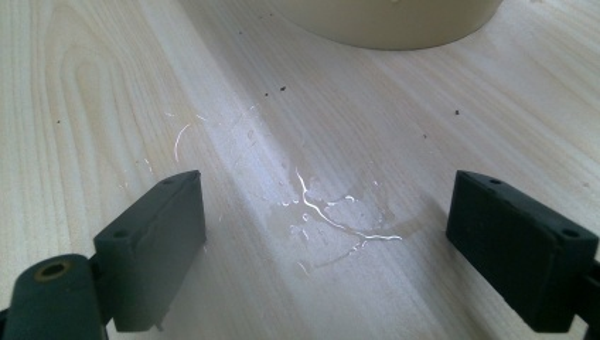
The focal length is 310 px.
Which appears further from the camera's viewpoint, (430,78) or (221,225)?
(430,78)

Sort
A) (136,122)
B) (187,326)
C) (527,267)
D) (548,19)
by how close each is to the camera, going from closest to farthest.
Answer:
(527,267)
(187,326)
(136,122)
(548,19)

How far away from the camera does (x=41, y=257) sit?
9.9 cm

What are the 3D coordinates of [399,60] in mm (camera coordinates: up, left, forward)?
(50, -46, 141)

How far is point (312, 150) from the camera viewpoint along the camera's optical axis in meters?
0.12

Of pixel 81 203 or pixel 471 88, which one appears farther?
pixel 471 88

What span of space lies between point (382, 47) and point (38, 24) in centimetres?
17.2

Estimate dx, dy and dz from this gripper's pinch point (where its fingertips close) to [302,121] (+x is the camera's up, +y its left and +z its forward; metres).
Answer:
(0.026, 0.008, 0.012)

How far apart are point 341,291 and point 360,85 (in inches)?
3.33

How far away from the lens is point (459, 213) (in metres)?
0.09

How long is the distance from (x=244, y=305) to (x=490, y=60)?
147 millimetres

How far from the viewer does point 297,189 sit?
11.0 cm

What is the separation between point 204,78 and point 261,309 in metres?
0.10

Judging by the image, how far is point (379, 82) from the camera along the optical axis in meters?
0.13

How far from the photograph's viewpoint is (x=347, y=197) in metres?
0.11

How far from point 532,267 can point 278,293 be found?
65 millimetres

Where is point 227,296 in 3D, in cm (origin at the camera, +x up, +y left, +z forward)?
(-3.9, 2.2, 9.3)

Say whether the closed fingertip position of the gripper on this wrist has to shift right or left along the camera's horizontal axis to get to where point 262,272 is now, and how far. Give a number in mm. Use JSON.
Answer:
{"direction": "left", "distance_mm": 20}

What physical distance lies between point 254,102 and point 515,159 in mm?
105

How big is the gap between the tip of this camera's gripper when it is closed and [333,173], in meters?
0.006

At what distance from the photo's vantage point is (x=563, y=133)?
12.1 cm

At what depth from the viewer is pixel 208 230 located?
0.10m

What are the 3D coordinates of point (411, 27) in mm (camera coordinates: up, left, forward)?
(62, -49, 135)

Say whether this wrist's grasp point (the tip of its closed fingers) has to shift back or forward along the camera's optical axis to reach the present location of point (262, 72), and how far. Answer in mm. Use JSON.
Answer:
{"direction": "forward", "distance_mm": 25}

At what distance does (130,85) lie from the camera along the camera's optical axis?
13.4 centimetres

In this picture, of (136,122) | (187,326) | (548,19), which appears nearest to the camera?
(187,326)

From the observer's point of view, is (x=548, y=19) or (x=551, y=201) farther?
(x=548, y=19)
